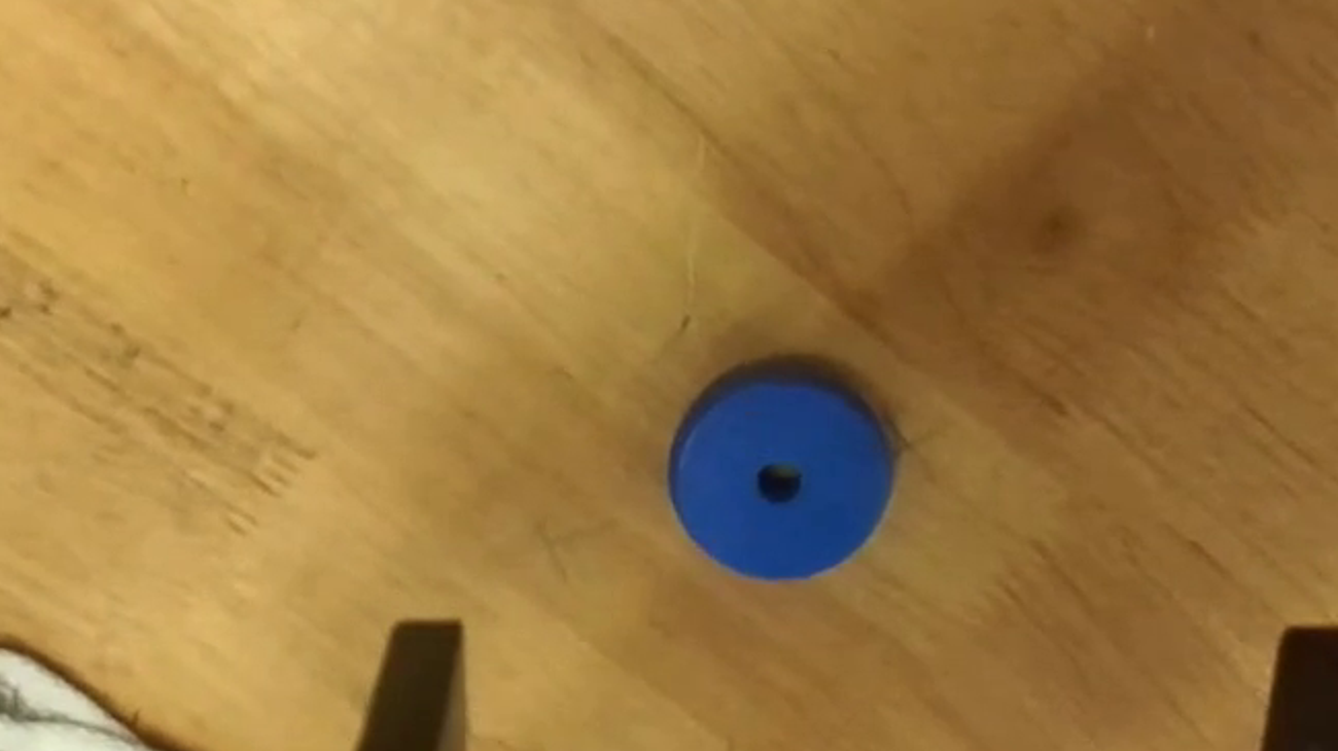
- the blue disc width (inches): 1.5
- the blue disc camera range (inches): 10.0
